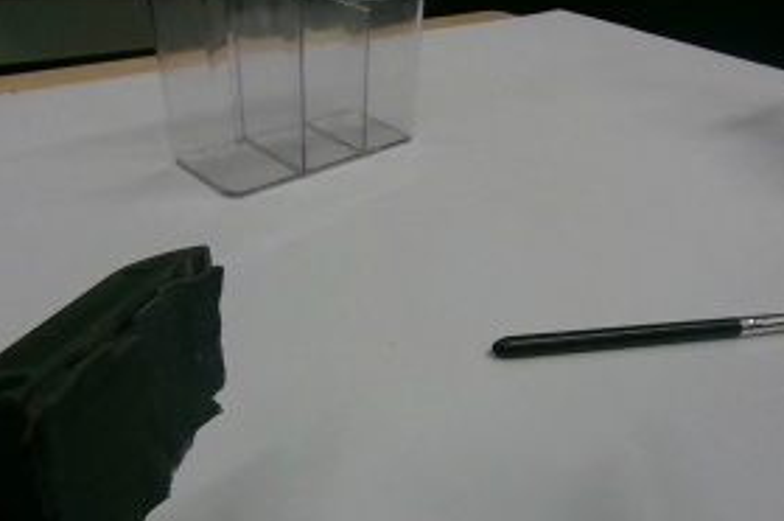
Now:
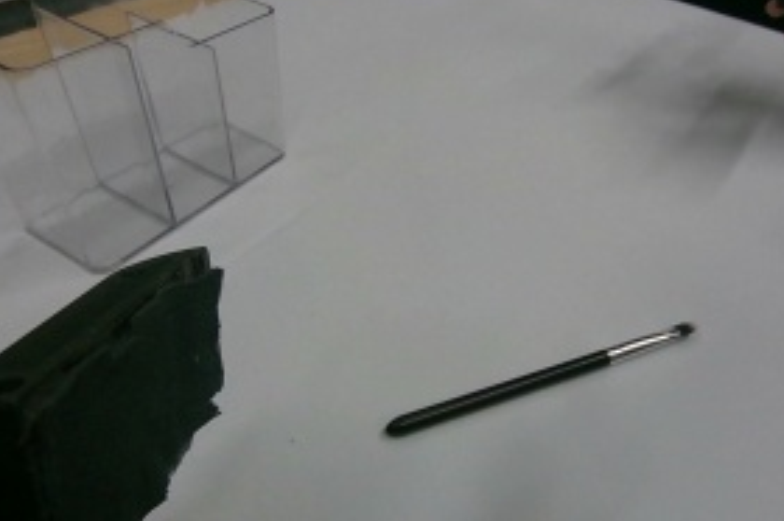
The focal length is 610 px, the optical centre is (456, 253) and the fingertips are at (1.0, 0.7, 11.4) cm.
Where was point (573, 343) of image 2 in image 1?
[698, 311]
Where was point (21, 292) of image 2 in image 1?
[158, 205]
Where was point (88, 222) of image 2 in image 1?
[229, 162]
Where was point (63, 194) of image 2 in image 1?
[213, 142]
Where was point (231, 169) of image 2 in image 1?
[362, 141]
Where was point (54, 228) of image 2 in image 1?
[199, 162]
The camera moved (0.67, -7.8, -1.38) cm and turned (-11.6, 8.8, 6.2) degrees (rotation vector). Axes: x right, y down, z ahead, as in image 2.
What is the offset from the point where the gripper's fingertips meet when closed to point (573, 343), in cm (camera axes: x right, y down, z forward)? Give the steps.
Match in image 1: (698, 311)
Lens distortion: small
Corrected for the turn = (698, 311) rotated by (11.6, -8.8, -6.2) degrees = (594, 167)
Disparity in y = 167 − 343 = -176 px
Pixels from centre = 167 − 253 = -86 px
Depth = (focal length × move down − pixels from centre × move ahead) / disparity = (610 × (-7.8) − (-86) × (-1.38)) / (-176) = (-4758 − 118.68) / (-176) = -4876.68 / (-176) = 27.7 cm
Right of the camera = (x − centre x) × depth / focal length = (573 − 456) × 27.7 / 610 = 5.3 cm
Down from the camera = (y − centre y) × depth / focal length = (343 − 253) × 27.7 / 610 = 4.1 cm
Offset = (right, down, depth) − fingertips = (5.3, 4.1, 27.7) − (1.0, 0.7, 11.4) = (4.3, 3.4, 16.3) cm
Is that point where the fingertips would close? no
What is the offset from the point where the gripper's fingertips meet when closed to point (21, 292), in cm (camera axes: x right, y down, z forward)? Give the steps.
Match in image 1: (158, 205)
Lens distortion: small
Corrected for the turn = (158, 205) rotated by (11.6, -8.8, -6.2) degrees = (7, 109)
Disparity in y = 109 − 292 = -183 px
Pixels from centre = 109 − 253 = -144 px
Depth = (focal length × move down − pixels from centre × move ahead) / disparity = (610 × (-7.8) − (-144) × (-1.38)) / (-183) = (-4758 − 198.72) / (-183) = -4956.72 / (-183) = 27.1 cm
Right of the camera ≈ -19.6 cm
Down from the camera ≈ 1.8 cm
Offset = (right, down, depth) − fingertips = (-19.6, 1.8, 27.1) − (1.0, 0.7, 11.4) = (-20.6, 1.1, 15.7) cm
Is that point where the fingertips would close? no
